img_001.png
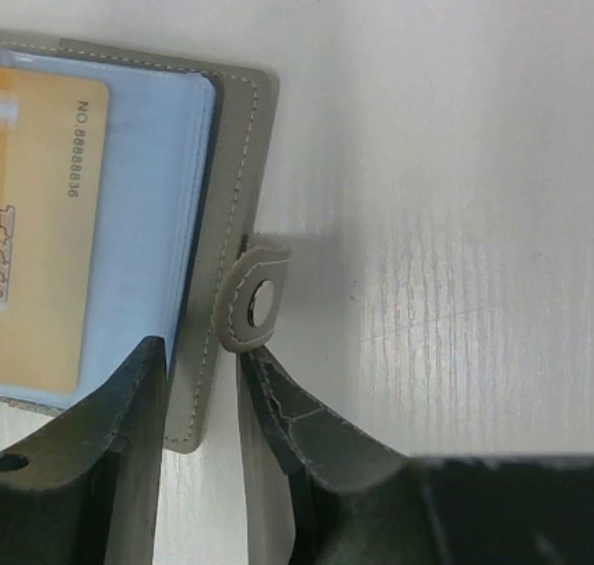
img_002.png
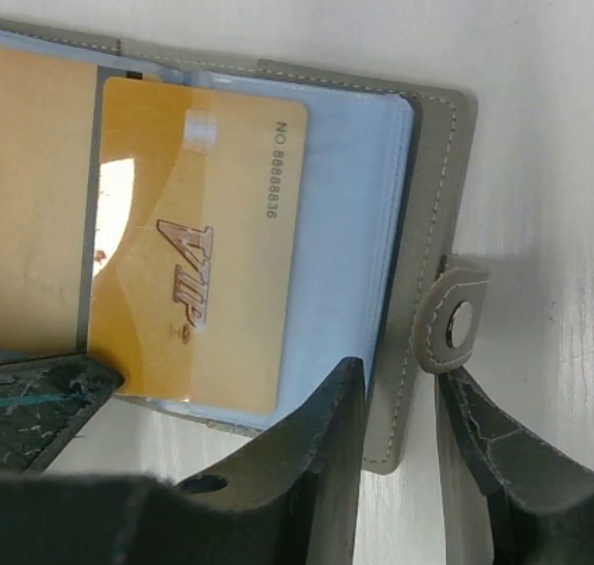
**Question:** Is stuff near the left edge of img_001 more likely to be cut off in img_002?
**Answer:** No

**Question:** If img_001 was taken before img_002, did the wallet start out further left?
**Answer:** Yes

